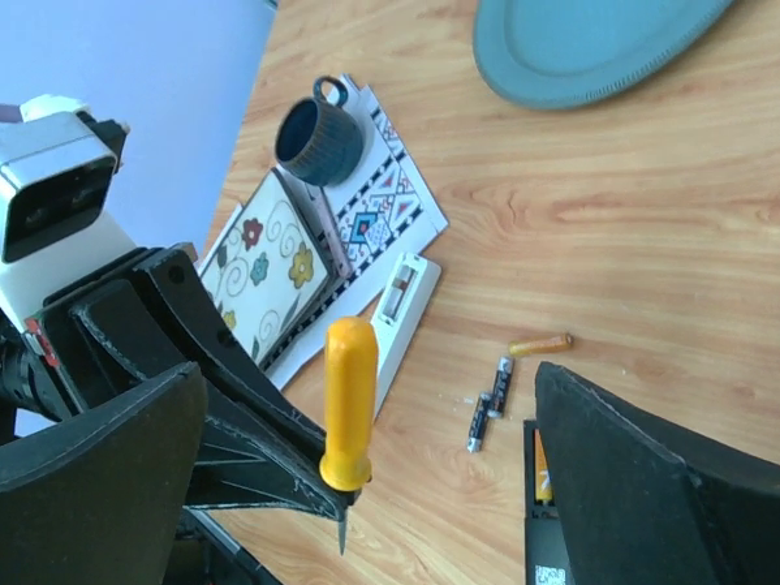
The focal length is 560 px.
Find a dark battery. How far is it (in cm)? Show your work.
Pixel: (503, 377)
Edges: (494, 417), (507, 357)
Apparent size = sqrt((507 - 494)^2 + (417 - 357)^2) = 61 px
Actual size: about 4.2 cm
Distance = focal length * actual size / apparent size = 560 * 4.2 / 61 = 38.6 cm
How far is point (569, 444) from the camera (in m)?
0.116
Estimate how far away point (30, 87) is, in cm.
68.4
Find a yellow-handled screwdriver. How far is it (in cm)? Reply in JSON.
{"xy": [349, 338], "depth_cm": 16.6}
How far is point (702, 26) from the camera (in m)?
0.337
